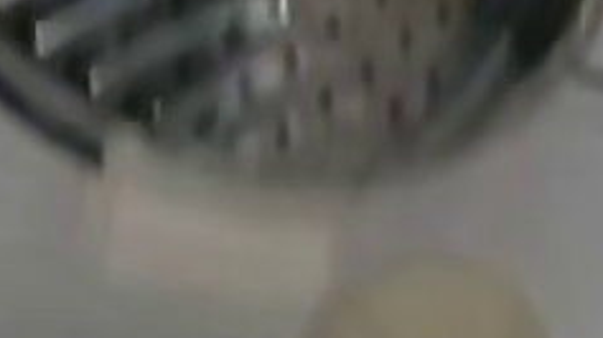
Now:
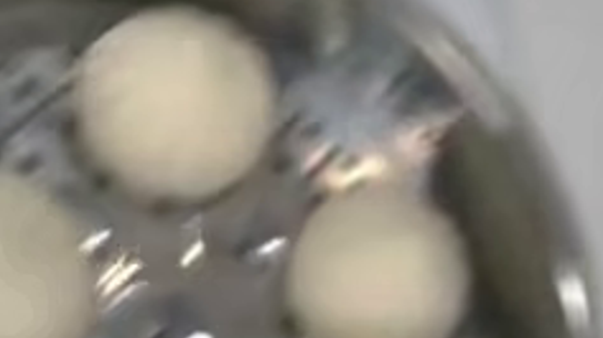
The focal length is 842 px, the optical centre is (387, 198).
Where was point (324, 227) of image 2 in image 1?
out of view
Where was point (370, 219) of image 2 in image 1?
out of view
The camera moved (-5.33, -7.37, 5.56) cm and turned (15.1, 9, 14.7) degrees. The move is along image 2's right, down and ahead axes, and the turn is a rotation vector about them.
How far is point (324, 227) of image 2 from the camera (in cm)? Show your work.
Match in image 1: out of view, so can't triangulate
Depth ≈ 34.1 cm
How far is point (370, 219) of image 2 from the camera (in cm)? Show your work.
Match in image 1: out of view, so can't triangulate
Depth ≈ 34.2 cm
